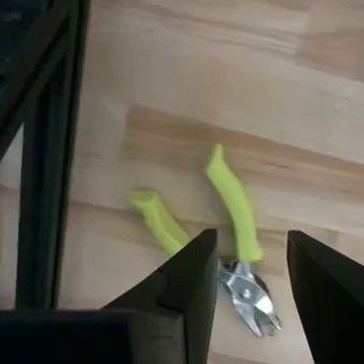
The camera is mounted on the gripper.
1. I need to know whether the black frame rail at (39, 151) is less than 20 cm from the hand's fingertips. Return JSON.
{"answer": true}
